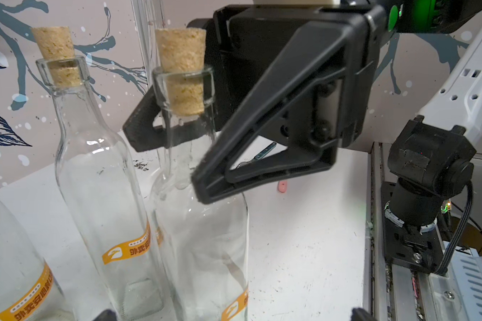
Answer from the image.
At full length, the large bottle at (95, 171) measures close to 0.25 m.
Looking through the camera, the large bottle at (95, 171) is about 0.19 m away.
